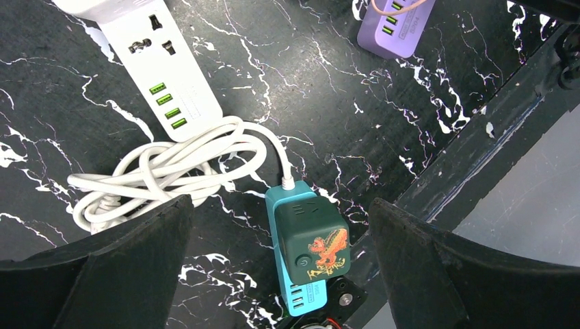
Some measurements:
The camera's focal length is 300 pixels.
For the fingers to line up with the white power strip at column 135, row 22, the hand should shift 0.105m left.
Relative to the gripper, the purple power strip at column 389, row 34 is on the right.
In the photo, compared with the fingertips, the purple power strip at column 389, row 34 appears higher.
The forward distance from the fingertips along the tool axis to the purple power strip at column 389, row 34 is 0.187m.
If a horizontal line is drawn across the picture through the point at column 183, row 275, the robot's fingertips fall above it.
